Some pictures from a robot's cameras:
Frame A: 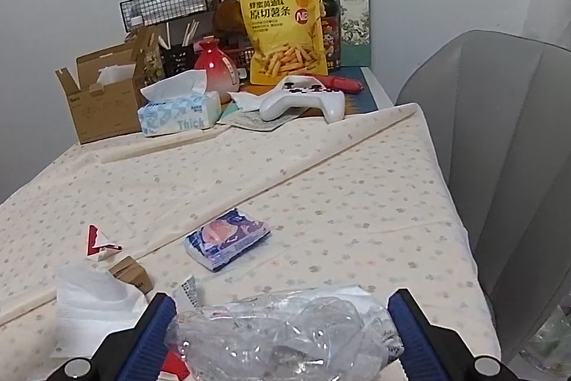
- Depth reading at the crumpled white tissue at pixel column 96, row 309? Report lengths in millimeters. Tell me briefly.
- About 281 mm.
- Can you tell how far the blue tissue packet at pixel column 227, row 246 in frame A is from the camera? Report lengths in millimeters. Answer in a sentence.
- I'd estimate 336 mm.
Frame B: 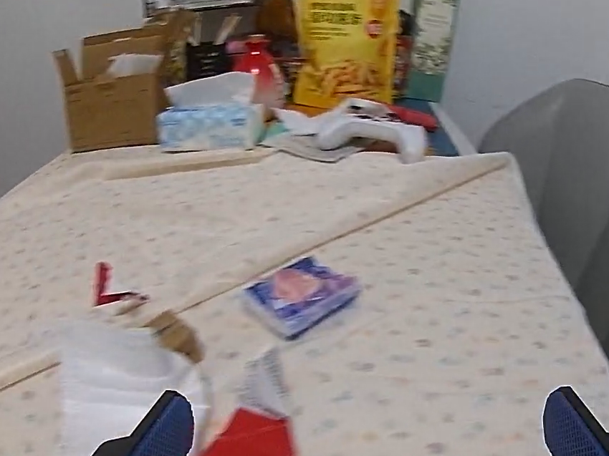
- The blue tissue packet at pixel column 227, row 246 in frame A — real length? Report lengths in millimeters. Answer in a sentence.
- That's around 73 mm.
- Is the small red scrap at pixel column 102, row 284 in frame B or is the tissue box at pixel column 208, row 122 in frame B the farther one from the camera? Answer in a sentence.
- I think the tissue box.
